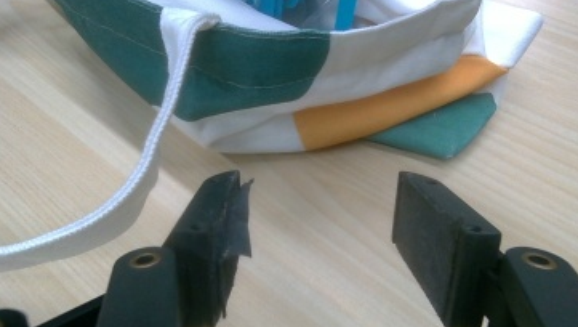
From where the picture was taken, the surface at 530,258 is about 7cm away.
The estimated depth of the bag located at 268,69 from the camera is 14cm.
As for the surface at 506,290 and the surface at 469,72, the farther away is the surface at 469,72.
